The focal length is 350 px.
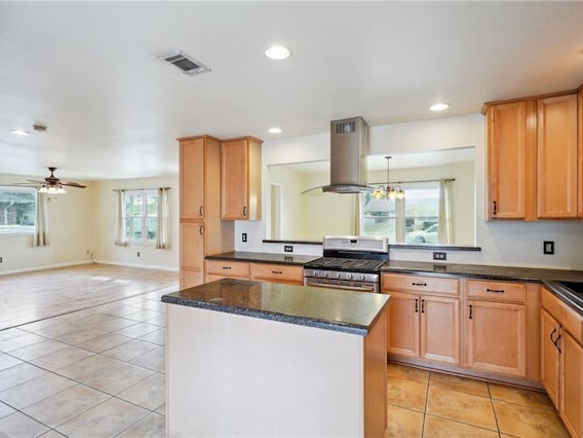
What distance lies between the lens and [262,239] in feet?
14.6

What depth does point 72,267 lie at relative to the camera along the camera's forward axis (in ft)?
28.5

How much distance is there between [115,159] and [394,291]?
16.3 ft

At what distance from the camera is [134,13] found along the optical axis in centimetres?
170

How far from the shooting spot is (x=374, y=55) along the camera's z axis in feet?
7.12

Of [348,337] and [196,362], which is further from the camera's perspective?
[196,362]

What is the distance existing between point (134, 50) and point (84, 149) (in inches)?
136

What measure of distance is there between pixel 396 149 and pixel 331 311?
2440mm

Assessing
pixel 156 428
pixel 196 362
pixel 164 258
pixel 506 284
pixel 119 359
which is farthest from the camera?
pixel 164 258

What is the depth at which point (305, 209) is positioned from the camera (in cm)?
819

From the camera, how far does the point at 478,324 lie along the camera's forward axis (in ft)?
9.48

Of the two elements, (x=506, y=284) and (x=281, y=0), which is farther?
(x=506, y=284)

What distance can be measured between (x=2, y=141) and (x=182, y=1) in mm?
4082

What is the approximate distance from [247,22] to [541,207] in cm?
269

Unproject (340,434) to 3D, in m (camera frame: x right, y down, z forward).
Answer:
(0.22, 0.97, 1.58)

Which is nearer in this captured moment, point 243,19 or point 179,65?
point 243,19

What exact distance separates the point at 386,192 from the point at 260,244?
9.25ft

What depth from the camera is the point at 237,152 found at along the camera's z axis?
4253 millimetres

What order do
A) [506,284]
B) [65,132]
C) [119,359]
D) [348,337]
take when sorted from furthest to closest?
[65,132] → [119,359] → [506,284] → [348,337]

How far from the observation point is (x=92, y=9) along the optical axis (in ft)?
5.45

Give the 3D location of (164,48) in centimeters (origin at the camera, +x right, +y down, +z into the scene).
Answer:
(-75, -101, 205)

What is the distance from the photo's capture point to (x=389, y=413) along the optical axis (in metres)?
2.48

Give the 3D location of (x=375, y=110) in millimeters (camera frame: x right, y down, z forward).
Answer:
(769, -997, 3237)
